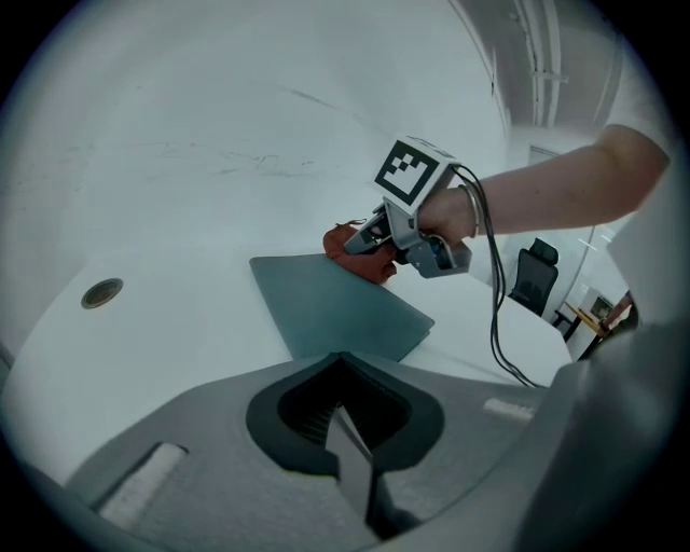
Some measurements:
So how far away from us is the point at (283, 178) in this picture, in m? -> 0.269 meters, roughly.
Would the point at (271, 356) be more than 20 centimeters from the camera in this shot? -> no
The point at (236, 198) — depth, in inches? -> It's roughly 9.4 inches from the lens.
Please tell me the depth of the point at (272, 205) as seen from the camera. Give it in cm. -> Approximately 28.1 centimeters.
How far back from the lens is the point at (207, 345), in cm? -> The camera is 10.5 centimeters from the point at (207, 345).
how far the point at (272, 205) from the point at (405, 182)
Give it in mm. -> The distance is about 244 millimeters.
